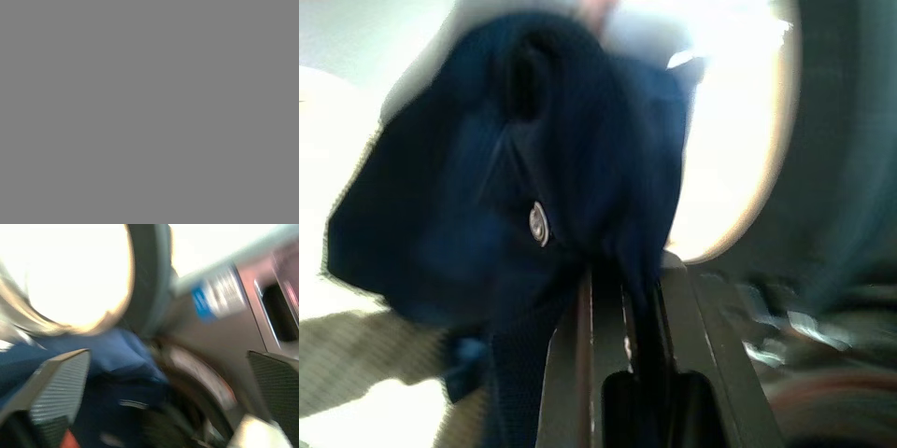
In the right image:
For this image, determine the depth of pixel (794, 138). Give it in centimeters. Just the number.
19.0
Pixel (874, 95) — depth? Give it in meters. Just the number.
0.164
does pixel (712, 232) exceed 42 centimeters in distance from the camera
no
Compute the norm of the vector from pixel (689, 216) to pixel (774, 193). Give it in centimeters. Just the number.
6.1
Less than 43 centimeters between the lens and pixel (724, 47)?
yes
